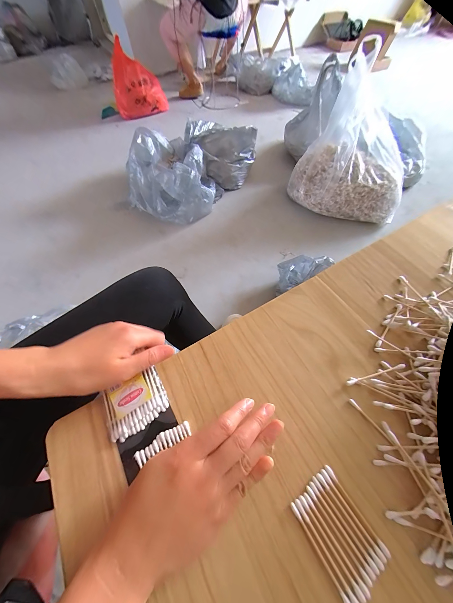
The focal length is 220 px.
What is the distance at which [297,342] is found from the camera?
0.27 metres

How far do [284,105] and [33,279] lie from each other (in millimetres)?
2160

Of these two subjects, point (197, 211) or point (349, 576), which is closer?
point (349, 576)

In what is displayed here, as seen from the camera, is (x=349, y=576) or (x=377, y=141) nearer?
(x=349, y=576)

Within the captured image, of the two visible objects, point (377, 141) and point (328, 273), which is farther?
point (377, 141)

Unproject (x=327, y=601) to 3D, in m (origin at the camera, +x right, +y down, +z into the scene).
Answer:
(0.077, 0.231, 0.166)

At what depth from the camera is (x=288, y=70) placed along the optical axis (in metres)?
1.60

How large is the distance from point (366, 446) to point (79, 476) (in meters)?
0.28

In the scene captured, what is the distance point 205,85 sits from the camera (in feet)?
6.21

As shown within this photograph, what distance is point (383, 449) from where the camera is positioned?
21.0 cm

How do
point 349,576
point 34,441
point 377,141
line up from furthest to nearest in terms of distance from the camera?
1. point 377,141
2. point 34,441
3. point 349,576

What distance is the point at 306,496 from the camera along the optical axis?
7.69 inches

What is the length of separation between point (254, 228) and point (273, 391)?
101.6 cm

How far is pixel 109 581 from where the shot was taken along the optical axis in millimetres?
146

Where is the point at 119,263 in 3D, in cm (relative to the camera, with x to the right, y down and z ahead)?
(-53.7, -19.4, 108.8)

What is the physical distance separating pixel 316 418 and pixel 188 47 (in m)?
2.64

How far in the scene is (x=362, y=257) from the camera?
329mm

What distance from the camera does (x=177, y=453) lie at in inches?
7.12

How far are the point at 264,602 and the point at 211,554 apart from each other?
4.9cm

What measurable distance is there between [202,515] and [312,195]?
1.19 meters

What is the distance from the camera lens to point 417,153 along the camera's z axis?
117.1 cm

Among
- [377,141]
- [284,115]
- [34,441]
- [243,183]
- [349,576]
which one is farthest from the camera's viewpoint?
[284,115]

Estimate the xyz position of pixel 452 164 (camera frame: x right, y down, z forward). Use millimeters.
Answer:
(1220, -742, 1167)
